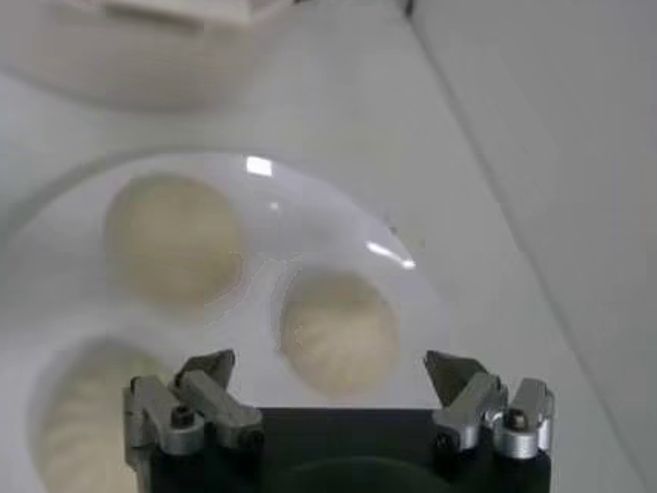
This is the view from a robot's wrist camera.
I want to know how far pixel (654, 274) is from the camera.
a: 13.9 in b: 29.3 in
a: 13.9 in
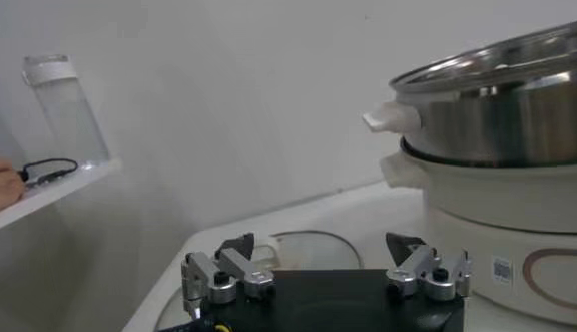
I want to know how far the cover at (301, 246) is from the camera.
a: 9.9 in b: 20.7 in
b: 20.7 in
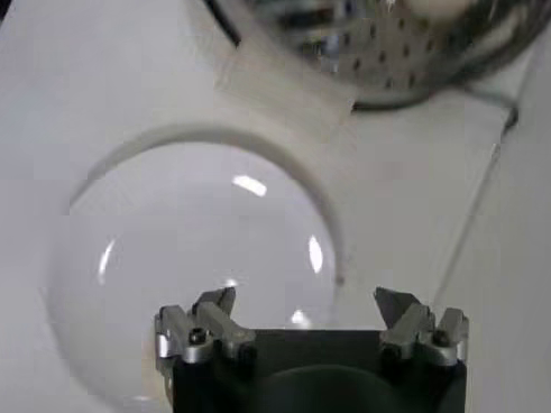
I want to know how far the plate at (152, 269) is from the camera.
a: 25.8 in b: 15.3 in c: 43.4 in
b: 15.3 in
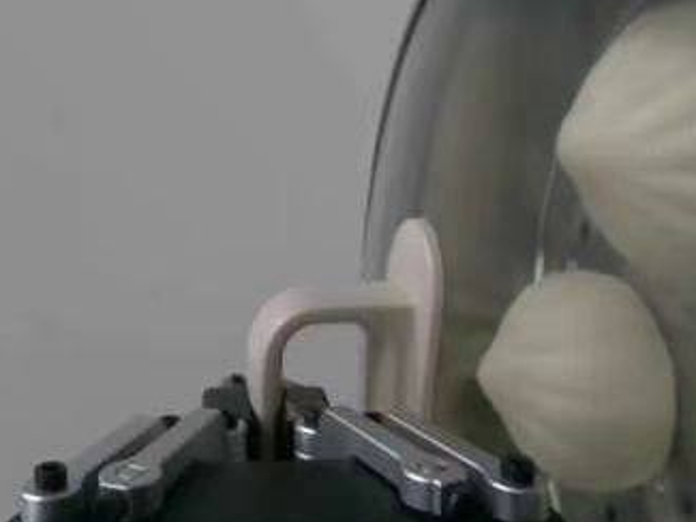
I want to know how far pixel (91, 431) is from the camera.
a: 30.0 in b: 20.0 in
b: 20.0 in
